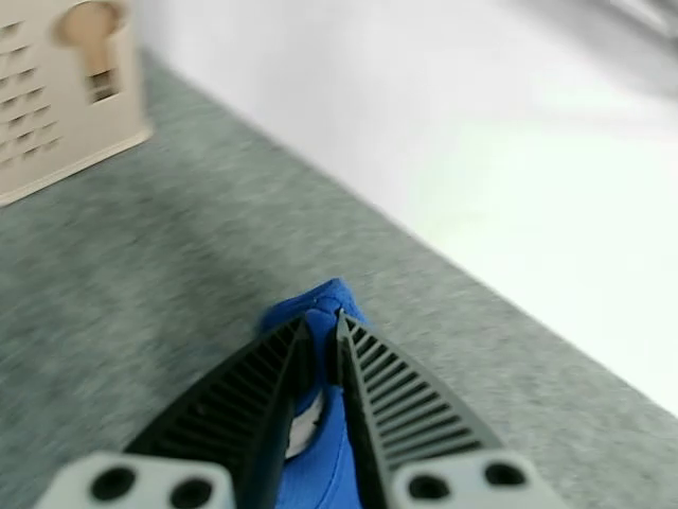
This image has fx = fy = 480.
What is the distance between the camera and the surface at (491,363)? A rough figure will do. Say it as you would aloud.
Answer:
Thirty-six centimetres.
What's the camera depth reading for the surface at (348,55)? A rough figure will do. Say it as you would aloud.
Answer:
Thirty-four centimetres.
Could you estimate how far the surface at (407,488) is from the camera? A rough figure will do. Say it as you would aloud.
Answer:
Seven centimetres.
